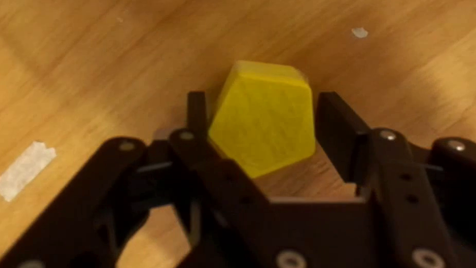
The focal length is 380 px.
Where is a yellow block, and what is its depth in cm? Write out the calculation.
Position in the image: (262, 124)
Edge pixels: (258, 176), (270, 64)
Size in pixels = sqrt((270 - 258)**2 + (176 - 64)**2) = 113 px
Physical size ~ 4.9 cm
Depth = focal length * physical size / size in pixels = 380 * 4.9 / 113 = 16.5 cm
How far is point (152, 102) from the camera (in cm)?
18.8
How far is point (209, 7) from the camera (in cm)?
17.6
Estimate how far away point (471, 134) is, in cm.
17.5
